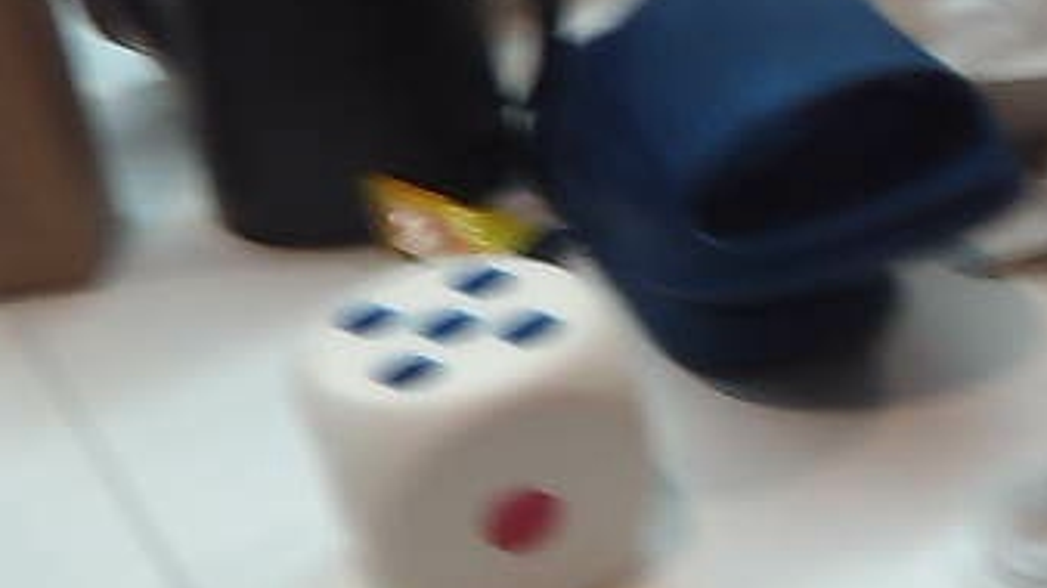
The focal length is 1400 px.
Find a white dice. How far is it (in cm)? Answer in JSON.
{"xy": [466, 385], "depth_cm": 34.7}
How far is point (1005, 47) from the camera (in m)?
0.52
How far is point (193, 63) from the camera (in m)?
0.58
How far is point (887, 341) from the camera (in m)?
0.48
